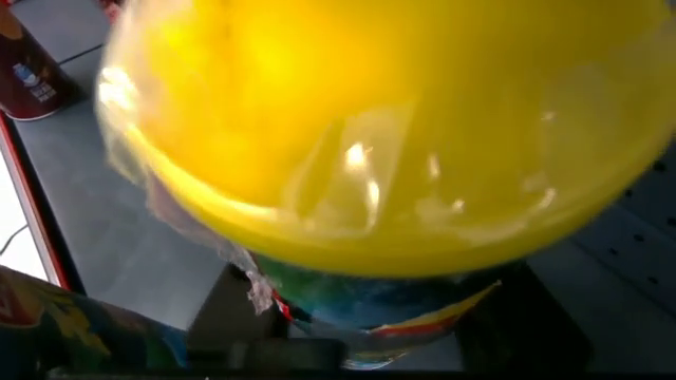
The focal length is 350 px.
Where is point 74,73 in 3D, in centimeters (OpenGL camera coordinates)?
(-29.2, 13.0, -40.1)

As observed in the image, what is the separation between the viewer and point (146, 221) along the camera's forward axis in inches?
11.42

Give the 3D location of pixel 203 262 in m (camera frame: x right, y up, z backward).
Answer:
(-0.099, -0.056, -0.268)

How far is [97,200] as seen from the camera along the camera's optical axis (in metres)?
0.30

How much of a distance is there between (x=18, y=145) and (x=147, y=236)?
0.601ft

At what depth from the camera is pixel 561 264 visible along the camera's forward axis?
0.26 meters

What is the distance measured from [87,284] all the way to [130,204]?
7.0 cm

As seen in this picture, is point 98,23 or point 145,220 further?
point 98,23

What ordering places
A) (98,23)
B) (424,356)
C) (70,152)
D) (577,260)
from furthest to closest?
(98,23) → (70,152) → (577,260) → (424,356)

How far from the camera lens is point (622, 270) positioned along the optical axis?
244mm

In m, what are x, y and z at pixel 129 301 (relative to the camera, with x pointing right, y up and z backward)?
(-0.146, -0.081, -0.253)

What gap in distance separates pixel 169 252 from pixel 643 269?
335mm

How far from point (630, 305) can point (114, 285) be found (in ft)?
1.19

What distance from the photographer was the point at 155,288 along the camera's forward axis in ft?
0.85

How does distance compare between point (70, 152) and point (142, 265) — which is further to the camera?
point (70, 152)

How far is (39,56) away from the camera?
0.33 m

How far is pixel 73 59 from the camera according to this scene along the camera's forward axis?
1.364 feet

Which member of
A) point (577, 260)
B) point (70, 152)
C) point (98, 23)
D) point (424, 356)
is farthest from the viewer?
point (98, 23)

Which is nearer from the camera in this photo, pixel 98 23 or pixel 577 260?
pixel 577 260

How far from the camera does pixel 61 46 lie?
43.3 centimetres

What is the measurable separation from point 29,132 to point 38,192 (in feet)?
0.27

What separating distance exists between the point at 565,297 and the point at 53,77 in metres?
0.48

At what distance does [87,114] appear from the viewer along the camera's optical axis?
0.36m
